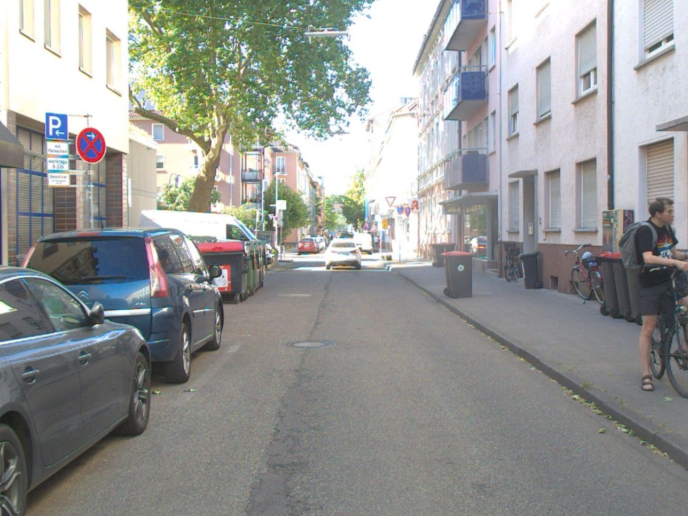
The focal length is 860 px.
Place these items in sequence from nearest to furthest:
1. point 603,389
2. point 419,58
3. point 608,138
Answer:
point 603,389, point 608,138, point 419,58

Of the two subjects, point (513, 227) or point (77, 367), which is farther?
point (513, 227)

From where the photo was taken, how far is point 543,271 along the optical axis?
891 inches

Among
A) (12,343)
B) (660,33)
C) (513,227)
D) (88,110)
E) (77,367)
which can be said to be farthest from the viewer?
(513,227)

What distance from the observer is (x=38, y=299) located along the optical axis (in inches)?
207

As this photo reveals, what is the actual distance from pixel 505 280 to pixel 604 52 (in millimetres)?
9519

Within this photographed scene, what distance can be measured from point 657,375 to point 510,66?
19.4 m

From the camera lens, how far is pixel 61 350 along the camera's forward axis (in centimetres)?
509

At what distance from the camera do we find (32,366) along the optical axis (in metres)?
4.58

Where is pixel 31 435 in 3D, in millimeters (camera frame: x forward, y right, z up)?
(4536, -1627, -882)

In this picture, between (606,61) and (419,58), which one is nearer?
(606,61)

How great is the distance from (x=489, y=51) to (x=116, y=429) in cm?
2607

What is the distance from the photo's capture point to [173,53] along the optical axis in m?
38.2

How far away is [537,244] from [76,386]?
1898cm

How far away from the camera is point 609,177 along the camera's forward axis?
54.5ft

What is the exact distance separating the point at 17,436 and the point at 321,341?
28.3 feet

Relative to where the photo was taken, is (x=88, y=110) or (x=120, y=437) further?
(x=88, y=110)

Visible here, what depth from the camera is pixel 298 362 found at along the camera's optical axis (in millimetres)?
10619

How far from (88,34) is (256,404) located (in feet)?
52.5

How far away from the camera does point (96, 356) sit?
574cm

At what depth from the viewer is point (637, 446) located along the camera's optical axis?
6463 mm

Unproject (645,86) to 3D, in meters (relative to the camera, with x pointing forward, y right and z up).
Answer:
(14.84, 5.22, 2.83)

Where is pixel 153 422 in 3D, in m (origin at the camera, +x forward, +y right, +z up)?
(7.32, -1.61, -1.32)
